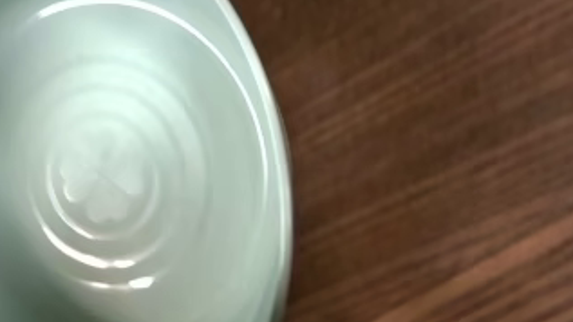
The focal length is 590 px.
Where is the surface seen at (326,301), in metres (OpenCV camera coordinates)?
(0.009, 0.032, 0.137)

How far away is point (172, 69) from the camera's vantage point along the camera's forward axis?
141 millimetres

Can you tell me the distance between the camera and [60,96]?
150 mm

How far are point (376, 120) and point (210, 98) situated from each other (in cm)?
3.9

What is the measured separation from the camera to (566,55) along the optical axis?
0.12m

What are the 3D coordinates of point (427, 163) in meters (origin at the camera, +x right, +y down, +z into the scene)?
(0.031, 0.001, 0.128)

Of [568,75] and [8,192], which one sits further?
[8,192]

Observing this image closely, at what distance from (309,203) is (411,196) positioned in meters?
0.02

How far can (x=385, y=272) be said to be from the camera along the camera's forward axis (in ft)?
0.43

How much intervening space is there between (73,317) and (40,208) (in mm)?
29

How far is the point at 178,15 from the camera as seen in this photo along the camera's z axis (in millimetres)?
135

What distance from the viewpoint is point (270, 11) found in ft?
0.44

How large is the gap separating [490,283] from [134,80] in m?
0.10

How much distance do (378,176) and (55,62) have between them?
0.09m

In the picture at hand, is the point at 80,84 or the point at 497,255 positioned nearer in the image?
the point at 497,255

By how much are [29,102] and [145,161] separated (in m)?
0.04

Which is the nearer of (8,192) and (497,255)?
(497,255)

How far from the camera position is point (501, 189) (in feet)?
0.41

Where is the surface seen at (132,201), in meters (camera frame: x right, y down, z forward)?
(-0.038, 0.010, 0.147)

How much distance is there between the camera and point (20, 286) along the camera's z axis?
0.512ft

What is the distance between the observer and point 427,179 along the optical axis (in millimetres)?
128
